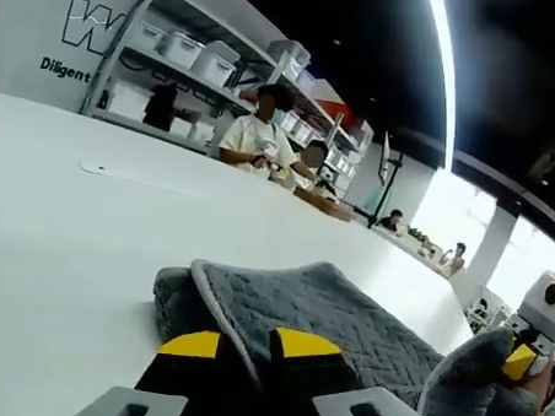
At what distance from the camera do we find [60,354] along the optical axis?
2.60 inches

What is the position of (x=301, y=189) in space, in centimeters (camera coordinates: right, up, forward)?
(13.1, 10.0, 141.5)

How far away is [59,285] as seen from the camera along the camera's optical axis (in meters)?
0.098

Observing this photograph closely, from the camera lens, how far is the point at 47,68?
51.66 inches

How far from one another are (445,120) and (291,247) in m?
4.265

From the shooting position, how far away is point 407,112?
12.592ft

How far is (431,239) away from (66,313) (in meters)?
6.059

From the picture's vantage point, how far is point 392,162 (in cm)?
211.5

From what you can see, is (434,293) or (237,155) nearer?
(434,293)

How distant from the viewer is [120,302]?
11.9 cm

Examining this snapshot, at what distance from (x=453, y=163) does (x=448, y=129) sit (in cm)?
205.1

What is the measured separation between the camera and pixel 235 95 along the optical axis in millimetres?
2250

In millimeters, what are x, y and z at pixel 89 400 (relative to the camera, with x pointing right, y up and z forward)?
(-68, -73, 57)

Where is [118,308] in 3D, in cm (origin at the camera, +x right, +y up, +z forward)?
(-8.4, -5.4, 11.3)

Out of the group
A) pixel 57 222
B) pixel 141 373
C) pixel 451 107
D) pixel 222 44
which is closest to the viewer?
pixel 141 373

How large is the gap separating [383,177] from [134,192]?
2074 millimetres

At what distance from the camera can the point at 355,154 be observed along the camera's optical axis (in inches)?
192.03

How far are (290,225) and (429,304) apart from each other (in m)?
0.380

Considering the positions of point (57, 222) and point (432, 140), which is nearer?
point (57, 222)

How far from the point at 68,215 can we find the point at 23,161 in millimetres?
129

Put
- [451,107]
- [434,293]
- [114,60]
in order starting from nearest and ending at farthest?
[434,293], [114,60], [451,107]

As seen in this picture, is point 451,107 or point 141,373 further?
point 451,107

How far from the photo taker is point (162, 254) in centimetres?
19.2
